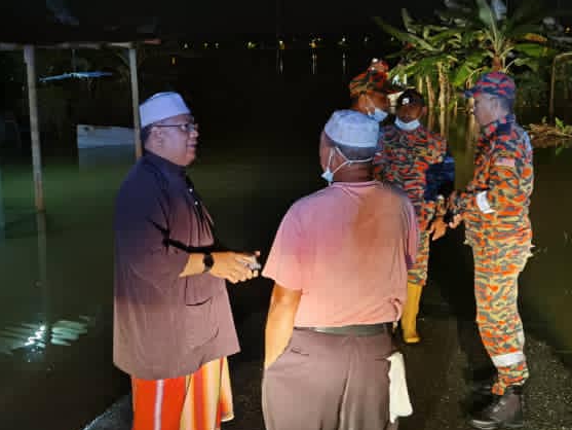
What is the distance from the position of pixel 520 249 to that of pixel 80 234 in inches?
247

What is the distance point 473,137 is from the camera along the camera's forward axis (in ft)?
56.7

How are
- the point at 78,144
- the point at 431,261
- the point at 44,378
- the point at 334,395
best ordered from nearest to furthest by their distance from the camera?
1. the point at 334,395
2. the point at 44,378
3. the point at 431,261
4. the point at 78,144

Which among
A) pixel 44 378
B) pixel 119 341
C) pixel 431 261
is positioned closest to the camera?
pixel 119 341

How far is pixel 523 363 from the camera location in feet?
13.0

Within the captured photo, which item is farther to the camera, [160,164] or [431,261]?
[431,261]

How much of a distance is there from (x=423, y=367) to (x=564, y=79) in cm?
2000

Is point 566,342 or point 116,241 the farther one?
point 566,342

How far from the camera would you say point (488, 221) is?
386cm

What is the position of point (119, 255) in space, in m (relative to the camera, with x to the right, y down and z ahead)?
(-0.67, 0.16, 2.88)

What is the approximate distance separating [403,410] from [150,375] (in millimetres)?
1006

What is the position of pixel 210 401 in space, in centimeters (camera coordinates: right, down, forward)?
(-34, 81, 322)

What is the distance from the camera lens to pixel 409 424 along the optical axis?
4.05 metres

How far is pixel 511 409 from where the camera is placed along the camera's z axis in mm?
3991

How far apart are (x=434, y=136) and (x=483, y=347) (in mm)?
1580

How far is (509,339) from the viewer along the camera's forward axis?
3.95 metres

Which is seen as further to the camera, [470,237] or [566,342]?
[566,342]

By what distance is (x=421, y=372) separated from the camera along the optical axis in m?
4.71

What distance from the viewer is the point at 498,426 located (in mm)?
3975

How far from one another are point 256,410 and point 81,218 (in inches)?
244

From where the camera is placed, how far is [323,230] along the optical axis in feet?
8.02

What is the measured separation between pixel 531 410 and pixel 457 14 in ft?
49.9

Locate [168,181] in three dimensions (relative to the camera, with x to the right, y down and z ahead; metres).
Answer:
(-0.46, -0.13, 2.83)
